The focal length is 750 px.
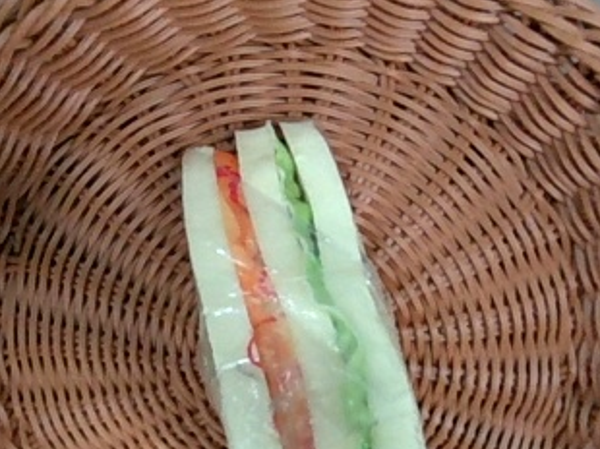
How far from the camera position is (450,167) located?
0.878 feet

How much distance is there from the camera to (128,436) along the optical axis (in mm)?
280

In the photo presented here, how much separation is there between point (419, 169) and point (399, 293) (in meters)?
0.04

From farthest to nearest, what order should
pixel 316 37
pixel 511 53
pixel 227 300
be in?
1. pixel 316 37
2. pixel 511 53
3. pixel 227 300

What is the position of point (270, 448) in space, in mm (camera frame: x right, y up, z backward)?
(-8, -55, -182)

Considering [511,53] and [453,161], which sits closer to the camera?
[511,53]

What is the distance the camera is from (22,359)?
277mm

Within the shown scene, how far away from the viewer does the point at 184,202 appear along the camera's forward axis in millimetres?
239

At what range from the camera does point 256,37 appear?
0.854ft

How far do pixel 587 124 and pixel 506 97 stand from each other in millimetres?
28

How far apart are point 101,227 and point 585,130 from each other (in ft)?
0.55

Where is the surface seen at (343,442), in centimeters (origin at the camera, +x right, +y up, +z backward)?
(1.1, -5.4, -18.4)

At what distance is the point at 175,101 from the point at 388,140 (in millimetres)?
76

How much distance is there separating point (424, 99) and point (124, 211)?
0.11 meters

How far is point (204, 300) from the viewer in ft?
0.70

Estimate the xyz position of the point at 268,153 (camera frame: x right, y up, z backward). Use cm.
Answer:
(-1.1, 2.2, -24.1)

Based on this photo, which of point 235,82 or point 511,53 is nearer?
point 511,53

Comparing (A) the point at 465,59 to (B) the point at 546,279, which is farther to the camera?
(B) the point at 546,279

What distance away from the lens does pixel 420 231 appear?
0.881 ft

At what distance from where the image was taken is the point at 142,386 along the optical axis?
0.909 feet

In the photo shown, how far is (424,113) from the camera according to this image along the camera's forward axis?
266mm

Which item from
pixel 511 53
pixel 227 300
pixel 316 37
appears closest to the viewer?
pixel 227 300

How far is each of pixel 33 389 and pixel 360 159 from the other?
0.15 meters
